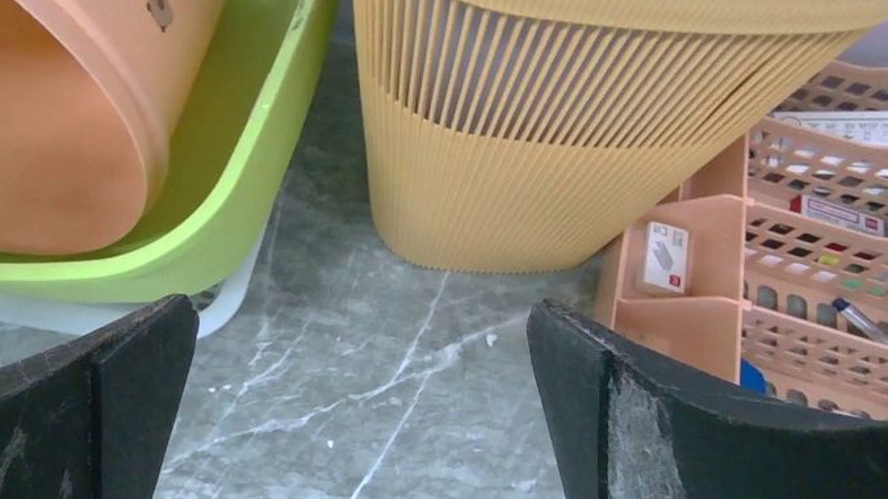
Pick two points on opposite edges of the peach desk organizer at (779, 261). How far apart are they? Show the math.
Real span ≈ 18.5 cm
Edge pixels: (760, 368), (799, 127)
Span in pixels = √((799 - 760)² + (368 - 127)²) = 244 px
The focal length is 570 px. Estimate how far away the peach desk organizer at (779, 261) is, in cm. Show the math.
Depth = focal length × real span / span in pixels = 570 × 18.5 / 244 = 43.2 cm
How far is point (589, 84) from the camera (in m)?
0.229
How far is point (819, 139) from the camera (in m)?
0.429
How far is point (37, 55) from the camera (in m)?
0.426
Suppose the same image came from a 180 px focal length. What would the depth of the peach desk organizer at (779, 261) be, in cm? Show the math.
Depth = focal length × real span / span in pixels = 180 × 18.5 / 244 = 13.6 cm
